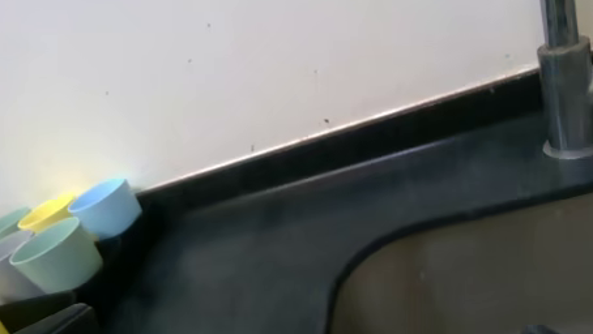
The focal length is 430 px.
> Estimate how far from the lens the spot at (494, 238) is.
Approx. 34.5 cm
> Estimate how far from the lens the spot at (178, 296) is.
Approx. 41.3 cm
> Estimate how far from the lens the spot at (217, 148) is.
Approx. 53.8 cm
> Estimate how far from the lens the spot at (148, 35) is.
Approx. 49.4 cm
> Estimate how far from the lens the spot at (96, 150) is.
Approx. 57.3 cm
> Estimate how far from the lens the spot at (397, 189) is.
Approx. 41.5 cm
